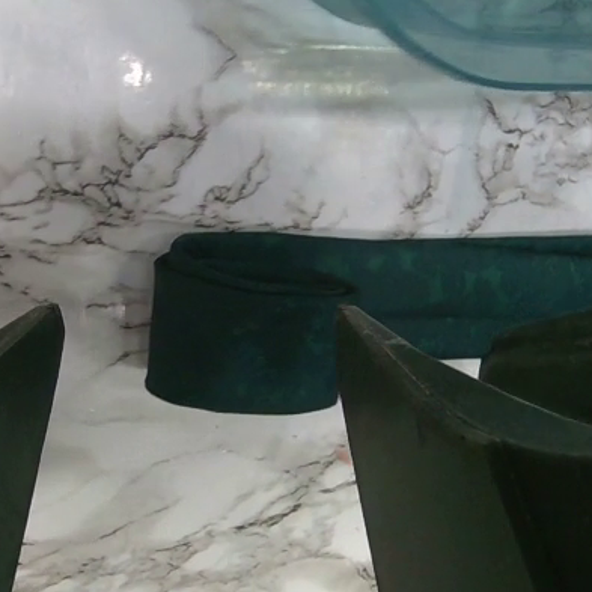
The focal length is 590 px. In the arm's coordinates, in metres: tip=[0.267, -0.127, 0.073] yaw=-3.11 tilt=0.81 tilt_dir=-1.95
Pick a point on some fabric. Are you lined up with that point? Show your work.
Fabric: pixel (247, 302)
Going straight down, the gripper lands at: (136, 277)
Error right in the image ≈ 0.026 m
Error up in the image ≈ -0.003 m
Image right, in the arm's axes = (cos(yaw), sin(yaw)) = (cos(-3.11), sin(-3.11)) = (-1.000, -0.032)
Image up, in the arm's axes = (-sin(yaw), cos(yaw)) = (0.032, -1.000)
Move = error right * image right + error up * image up = 0.026 * (-1.000, -0.032) + (-0.003) * (0.032, -1.000) = (-0.026, 0.002) m
Target = tip + move = (0.267, -0.127) + (-0.026, 0.002) = (0.241, -0.125) m
Distance to move = sqrt((-0.026)^2 + 0.002^2) = 0.026 m
Lined up (within 0.02 m)? 0.026 >= 0.02, so no
